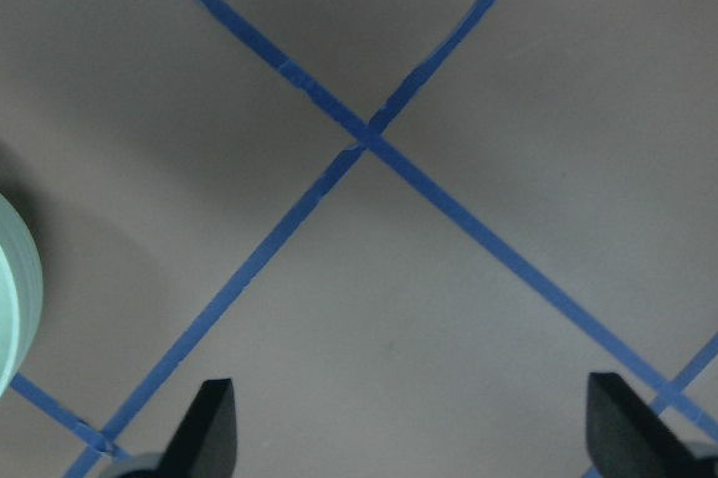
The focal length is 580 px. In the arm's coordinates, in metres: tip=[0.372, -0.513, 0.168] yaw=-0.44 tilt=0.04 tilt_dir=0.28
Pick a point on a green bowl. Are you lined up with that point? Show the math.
Green bowl: at (1, 319)
Going straight down, the gripper lands at: (378, 260)
Gap right in the image ≈ -0.201 m
Gap up in the image ≈ -0.025 m
Image right, in the arm's axes = (cos(yaw), sin(yaw)) = (cos(-0.44), sin(-0.44)) = (0.905, -0.426)
Image up, in the arm's axes = (-sin(yaw), cos(yaw)) = (0.426, 0.905)
Move = gap right * image right + gap up * image up = -0.201 * (0.905, -0.426) + (-0.025) * (0.426, 0.905) = (-0.193, 0.063) m
New position = tip + move = (0.372, -0.513) + (-0.193, 0.063) = (0.179, -0.450) m
Distance to move = sqrt((-0.193)^2 + 0.063^2) = 0.203 m
Lined up (within 0.02 m)? 0.203 >= 0.02, so no
